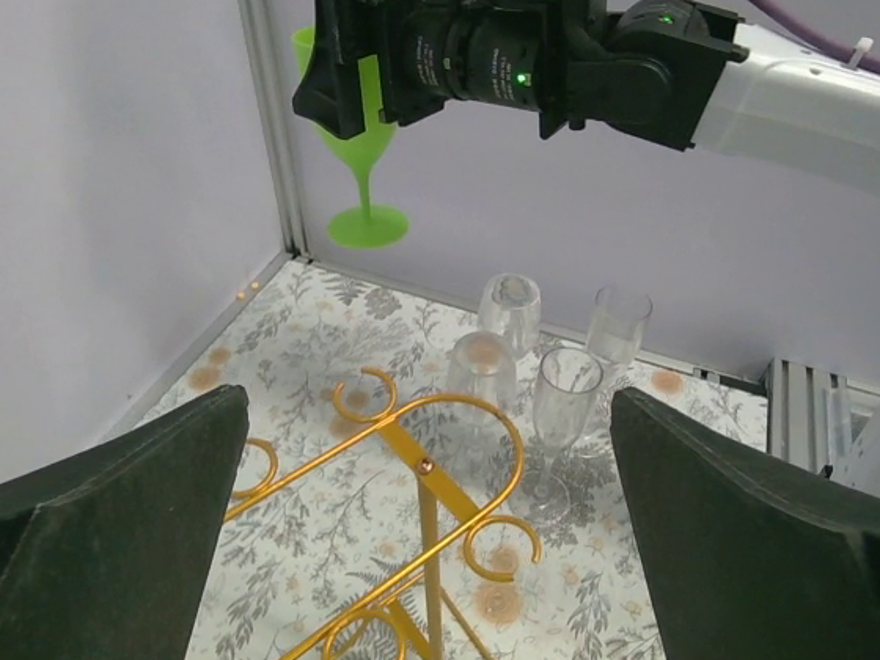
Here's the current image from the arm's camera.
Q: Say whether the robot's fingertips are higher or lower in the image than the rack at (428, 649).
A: higher
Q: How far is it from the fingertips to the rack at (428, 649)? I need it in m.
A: 0.395 m
